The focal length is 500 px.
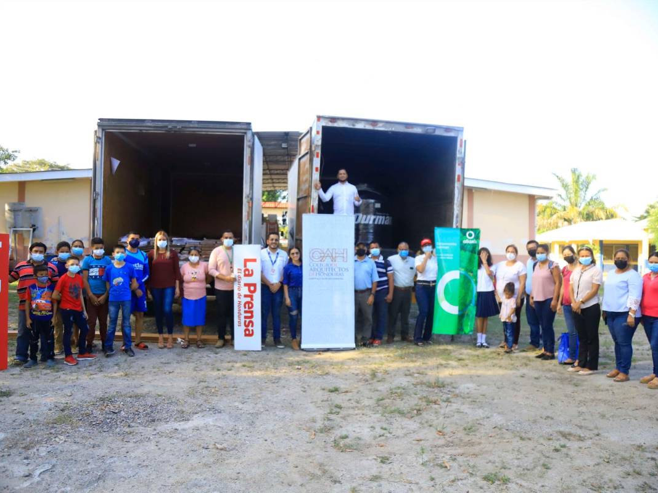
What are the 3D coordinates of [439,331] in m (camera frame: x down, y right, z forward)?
(1.35, 1.76, 8.10)

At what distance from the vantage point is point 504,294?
25.4ft

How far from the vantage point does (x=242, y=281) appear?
7.59 m

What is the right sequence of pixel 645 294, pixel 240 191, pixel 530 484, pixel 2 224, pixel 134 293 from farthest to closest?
pixel 2 224, pixel 240 191, pixel 134 293, pixel 645 294, pixel 530 484

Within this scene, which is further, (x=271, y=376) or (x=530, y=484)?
(x=271, y=376)

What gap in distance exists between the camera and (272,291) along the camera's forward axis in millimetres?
7595

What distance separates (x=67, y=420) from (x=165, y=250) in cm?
349

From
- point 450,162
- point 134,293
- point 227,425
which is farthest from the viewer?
point 450,162

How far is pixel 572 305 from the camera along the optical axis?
21.4ft

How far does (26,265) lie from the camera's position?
6130 millimetres

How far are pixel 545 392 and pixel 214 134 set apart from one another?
20.4 feet

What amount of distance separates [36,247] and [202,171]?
21.9 feet

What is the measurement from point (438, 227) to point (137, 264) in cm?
475

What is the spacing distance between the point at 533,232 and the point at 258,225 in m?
14.0

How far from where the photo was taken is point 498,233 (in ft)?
64.0

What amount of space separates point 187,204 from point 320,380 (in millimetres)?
8330

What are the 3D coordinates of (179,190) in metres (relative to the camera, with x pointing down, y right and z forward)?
(-1.43, -3.84, 12.84)

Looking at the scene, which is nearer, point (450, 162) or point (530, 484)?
point (530, 484)

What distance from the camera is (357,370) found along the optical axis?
21.0 feet

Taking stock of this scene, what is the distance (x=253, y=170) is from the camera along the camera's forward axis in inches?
330

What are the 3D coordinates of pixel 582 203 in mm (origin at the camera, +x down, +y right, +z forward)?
(-3164, 18414, 37024)

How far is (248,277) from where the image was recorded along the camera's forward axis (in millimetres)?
7597

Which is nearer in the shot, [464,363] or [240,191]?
[464,363]
